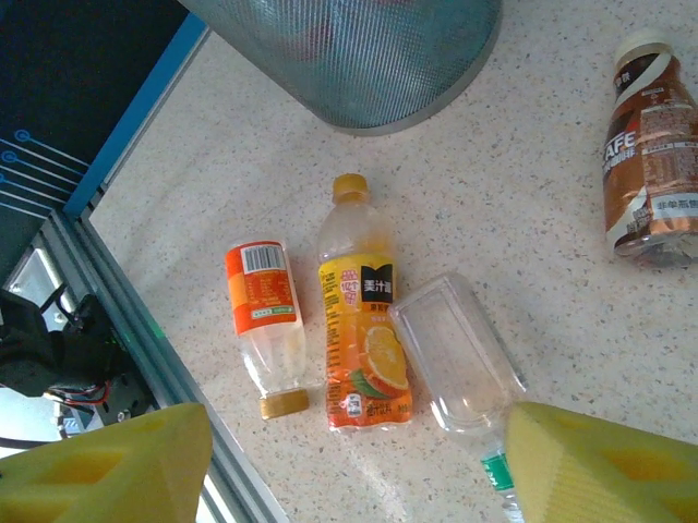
In a depth map where nearer surfaces are rendered brighter, which of the orange-labelled bottle at (264, 316) or the brown bottle at (652, 163) would appear darker? Return JSON.
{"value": "the orange-labelled bottle"}
Moving a pointer rightward across the image, is the brown bottle at (652, 163) reached after the orange-labelled bottle at (264, 316)? Return JSON.
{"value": "yes"}
Suppose the frame were flipped horizontally; would the orange-juice bottle at (361, 327) then be leftward of the brown bottle at (652, 163)? Return JSON.
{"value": "no"}
In a top-to-bottom list of what's in the photo, would the brown bottle at (652, 163) be placed after the orange-labelled bottle at (264, 316)? Return JSON.
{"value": "no"}
Gripper yanks the orange-labelled bottle at (264, 316) sideways, camera view: which way does it go, left or right? Return JSON.
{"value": "right"}
